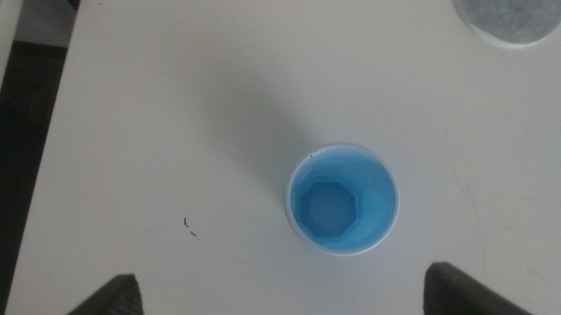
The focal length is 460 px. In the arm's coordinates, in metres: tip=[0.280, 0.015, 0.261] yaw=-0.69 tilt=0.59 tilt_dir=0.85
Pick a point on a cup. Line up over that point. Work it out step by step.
Cup: at (341, 190)
Going straight down, the gripper lands at: (279, 285)
Gap right in the image ≈ 0.051 m
Gap up in the image ≈ 0.070 m
Image right, in the arm's axes = (cos(yaw), sin(yaw)) = (cos(-0.69), sin(-0.69)) = (0.771, -0.637)
Image up, in the arm's axes = (-sin(yaw), cos(yaw)) = (0.637, 0.771)
Move = gap right × image right + gap up × image up = 0.051 × (0.771, -0.637) + 0.070 × (0.637, 0.771) = (0.084, 0.021) m
Target = tip + move = (0.280, 0.015) + (0.084, 0.021) = (0.364, 0.036) m
Length of the move = √(0.084² + 0.021²) = 0.087 m
Already lined up (within 0.02 m)? 0.087 ≥ 0.02, so no
